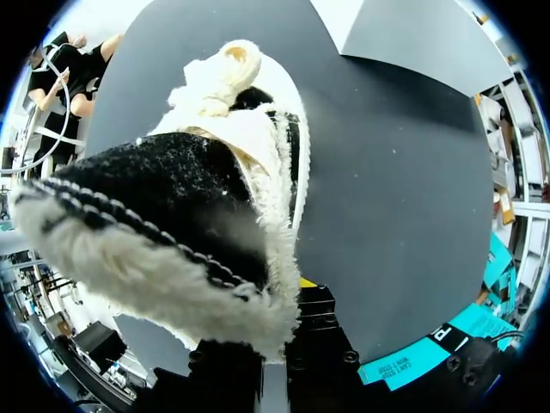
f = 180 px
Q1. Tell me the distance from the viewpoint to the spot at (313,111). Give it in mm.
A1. It's 141 mm away.

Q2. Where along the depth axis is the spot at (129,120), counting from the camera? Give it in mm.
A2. It's roughly 142 mm from the lens.

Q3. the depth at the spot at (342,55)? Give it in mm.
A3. Close to 137 mm.

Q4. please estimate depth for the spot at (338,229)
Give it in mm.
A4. 145 mm or so.

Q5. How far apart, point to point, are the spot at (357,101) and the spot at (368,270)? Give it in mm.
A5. The distance is about 159 mm.

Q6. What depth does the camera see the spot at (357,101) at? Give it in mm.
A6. Roughly 140 mm.

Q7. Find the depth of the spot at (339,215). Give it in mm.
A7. I'd estimate 145 mm.

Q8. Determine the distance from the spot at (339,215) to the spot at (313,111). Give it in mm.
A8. Best guess: 92 mm.

